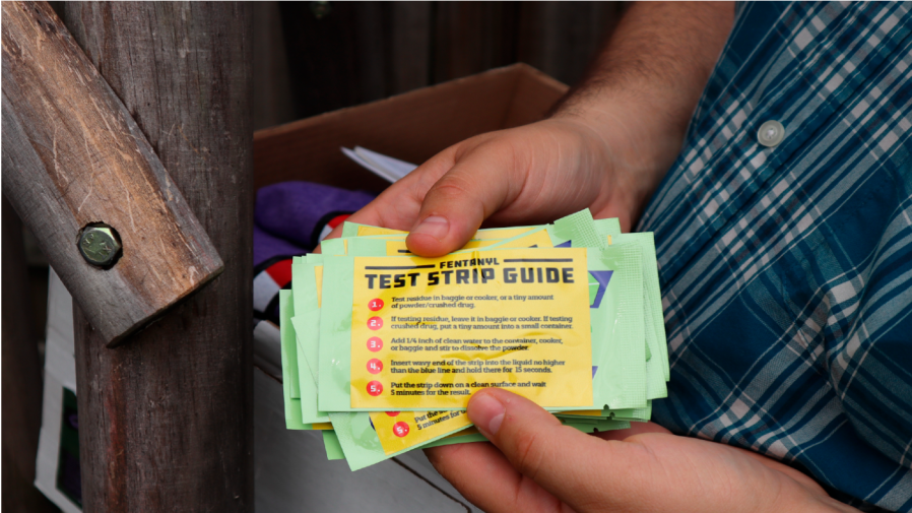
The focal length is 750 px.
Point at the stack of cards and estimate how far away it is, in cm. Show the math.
Position in the image: (469, 332)
Edges: (283, 357), (661, 311)
Size in the image = √((661 − 283)² + (357 − 311)²) = 381 px
Real size ≈ 12.5 cm
Distance from the camera = focal length × real size ÷ size in the image = 750 × 12.5 ÷ 381 = 24.6 cm
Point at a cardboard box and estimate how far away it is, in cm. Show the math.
Position in the image: (402, 128)
Edges: (256, 168), (564, 85)
Size in the image = √((564 − 256)² + (168 − 85)²) = 319 px
Real size ≈ 21.1 cm
Distance from the camera = focal length × real size ÷ size in the image = 750 × 21.1 ÷ 319 = 49.6 cm
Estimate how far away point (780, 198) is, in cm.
26.6
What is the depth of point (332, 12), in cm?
53.6
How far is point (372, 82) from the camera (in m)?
0.579
